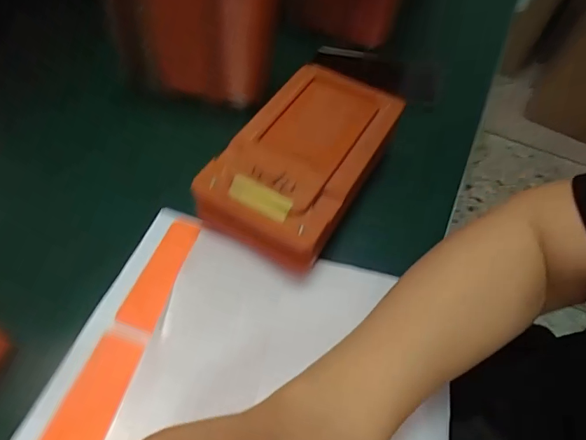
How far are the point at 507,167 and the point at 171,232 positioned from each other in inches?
56.26

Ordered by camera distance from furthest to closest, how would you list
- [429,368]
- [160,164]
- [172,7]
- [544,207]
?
[160,164] > [172,7] > [544,207] > [429,368]

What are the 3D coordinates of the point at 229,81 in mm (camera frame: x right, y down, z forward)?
(-82, -177, 546)

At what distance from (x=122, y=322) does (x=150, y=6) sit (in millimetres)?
354

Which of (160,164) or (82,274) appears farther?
(82,274)

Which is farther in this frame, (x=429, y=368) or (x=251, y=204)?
(x=251, y=204)

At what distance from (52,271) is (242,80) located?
0.397m

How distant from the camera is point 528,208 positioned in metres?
0.281

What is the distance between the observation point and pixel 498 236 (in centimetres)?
28.3

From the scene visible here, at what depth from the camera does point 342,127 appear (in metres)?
0.385

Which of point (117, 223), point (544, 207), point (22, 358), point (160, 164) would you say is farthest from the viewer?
point (117, 223)

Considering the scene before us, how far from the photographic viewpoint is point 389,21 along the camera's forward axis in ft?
2.037

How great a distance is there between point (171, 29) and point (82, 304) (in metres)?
0.419

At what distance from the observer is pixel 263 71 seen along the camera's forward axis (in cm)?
50.6

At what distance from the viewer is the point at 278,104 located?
0.394 meters

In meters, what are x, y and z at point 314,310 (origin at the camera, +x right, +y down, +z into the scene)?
(0.017, 0.075, 0.356)

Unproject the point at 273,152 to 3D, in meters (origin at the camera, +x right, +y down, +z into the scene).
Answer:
(-0.017, -0.058, 0.367)

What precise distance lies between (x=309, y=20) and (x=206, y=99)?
0.836ft

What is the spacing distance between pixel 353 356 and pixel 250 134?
0.742ft

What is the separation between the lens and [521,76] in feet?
6.036

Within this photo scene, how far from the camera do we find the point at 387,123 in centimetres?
40.3

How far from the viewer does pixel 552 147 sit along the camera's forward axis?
153.5 cm
